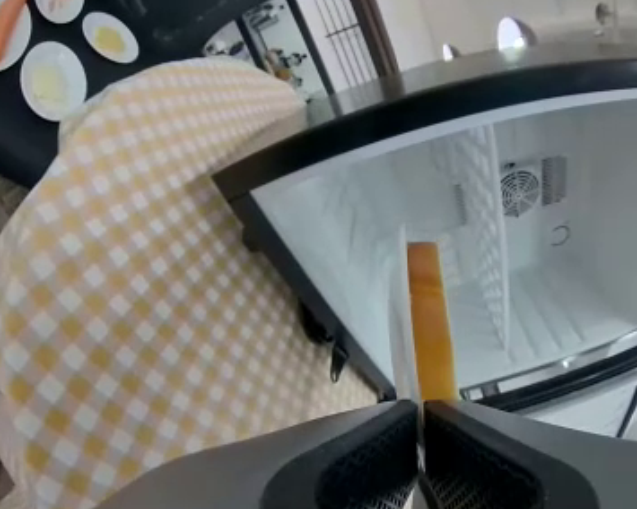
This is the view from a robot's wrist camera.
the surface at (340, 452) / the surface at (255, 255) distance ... 8.9 in
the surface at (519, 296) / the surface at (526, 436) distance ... 17.4 in
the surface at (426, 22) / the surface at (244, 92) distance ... 204.7 in
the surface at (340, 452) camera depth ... 2.7 in
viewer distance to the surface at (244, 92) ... 13.5 in
